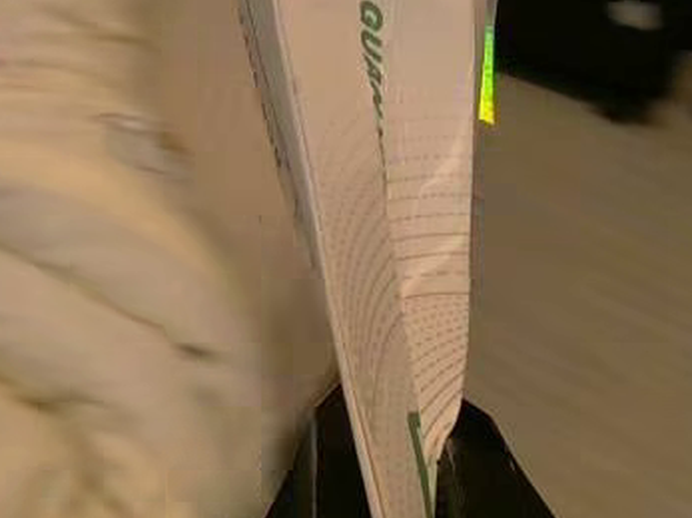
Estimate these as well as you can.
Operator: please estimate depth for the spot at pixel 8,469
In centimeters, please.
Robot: Estimated at 40.8 centimeters.
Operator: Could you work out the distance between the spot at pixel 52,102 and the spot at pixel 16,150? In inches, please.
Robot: Just about 2.0 inches.
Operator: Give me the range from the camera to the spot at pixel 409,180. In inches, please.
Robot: Its depth is about 4.1 inches.
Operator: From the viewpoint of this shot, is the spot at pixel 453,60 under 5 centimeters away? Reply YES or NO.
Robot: NO.
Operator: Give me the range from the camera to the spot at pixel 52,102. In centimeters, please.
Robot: That's 50.4 centimeters.
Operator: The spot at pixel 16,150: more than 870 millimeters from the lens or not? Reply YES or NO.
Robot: NO.
